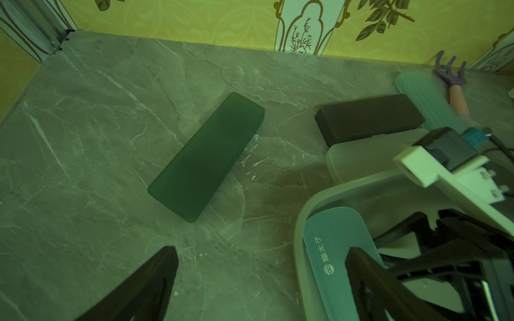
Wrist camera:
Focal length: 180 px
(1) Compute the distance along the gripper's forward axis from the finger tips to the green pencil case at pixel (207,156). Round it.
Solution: 16 cm
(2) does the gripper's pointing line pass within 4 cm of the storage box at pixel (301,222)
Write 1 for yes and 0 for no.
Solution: 0
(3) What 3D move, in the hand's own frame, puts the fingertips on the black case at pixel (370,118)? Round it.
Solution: right by 20 cm, then up by 0 cm, then forward by 25 cm
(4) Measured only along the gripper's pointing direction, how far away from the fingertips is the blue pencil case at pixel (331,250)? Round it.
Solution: 8 cm
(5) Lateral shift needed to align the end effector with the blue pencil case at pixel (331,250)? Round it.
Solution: right by 9 cm
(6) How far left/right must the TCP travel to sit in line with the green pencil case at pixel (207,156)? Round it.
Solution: left by 7 cm
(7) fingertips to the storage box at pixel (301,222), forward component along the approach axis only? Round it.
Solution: 8 cm
